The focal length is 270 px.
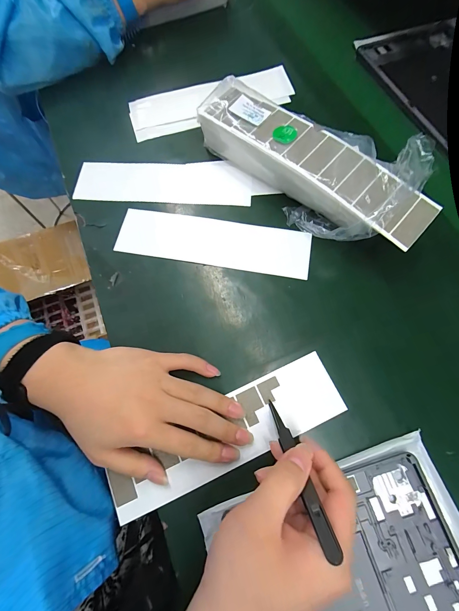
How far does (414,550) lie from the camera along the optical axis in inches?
8.12

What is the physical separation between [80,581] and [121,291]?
22.9 centimetres

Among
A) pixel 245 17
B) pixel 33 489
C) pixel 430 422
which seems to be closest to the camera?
pixel 33 489

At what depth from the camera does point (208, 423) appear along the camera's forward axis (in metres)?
0.224

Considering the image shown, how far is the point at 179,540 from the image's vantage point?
0.721 feet

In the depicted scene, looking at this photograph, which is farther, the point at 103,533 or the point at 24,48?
the point at 24,48

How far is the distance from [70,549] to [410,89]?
63.4 cm

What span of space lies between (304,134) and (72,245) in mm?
804

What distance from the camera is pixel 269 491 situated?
0.553 feet

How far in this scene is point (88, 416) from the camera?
21.0cm

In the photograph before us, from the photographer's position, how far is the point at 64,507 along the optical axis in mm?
201

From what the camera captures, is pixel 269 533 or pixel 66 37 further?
pixel 66 37

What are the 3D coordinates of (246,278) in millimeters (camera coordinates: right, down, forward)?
(18, -30, 289)

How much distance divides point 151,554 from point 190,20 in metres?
0.758

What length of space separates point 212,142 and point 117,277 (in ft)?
0.663

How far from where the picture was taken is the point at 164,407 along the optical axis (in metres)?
0.219

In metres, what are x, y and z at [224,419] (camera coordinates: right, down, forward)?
(-0.004, 0.098, 0.232)

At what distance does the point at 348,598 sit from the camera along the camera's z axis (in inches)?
7.95

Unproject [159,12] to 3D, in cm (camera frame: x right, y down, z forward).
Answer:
(-10.6, -44.7, 40.9)

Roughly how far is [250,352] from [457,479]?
0.200 metres

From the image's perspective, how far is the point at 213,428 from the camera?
0.736ft

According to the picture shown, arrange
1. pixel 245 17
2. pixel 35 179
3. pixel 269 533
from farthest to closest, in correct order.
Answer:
pixel 35 179 > pixel 245 17 > pixel 269 533

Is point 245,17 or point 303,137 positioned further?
point 245,17
